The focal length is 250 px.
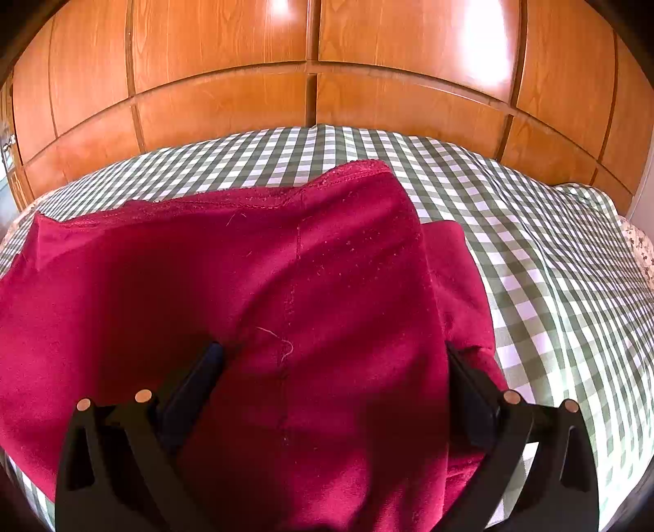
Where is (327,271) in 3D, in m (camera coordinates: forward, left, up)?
(0.122, 0.000, 0.001)

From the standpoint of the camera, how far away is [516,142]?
361 mm

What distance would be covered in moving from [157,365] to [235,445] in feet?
0.184

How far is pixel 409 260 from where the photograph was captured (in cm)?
12.0

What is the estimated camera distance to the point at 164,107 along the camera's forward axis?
1.128 ft

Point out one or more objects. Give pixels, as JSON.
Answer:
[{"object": "checked cloth", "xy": [551, 266]}]

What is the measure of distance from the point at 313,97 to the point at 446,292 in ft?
1.355

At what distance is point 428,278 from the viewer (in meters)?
0.114

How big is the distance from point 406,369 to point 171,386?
3.41 inches

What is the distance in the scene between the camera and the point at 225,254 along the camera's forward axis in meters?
0.126

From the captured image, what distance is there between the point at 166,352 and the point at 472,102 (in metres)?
0.550

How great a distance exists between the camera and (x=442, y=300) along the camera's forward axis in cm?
11.1

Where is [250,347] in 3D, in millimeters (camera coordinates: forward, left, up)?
(101, 33, -32)

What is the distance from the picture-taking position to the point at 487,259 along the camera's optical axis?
169 mm

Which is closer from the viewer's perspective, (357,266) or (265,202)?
(357,266)

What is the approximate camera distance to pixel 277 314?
10.9 cm

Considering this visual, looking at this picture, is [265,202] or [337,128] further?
[337,128]

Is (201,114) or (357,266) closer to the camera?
(357,266)
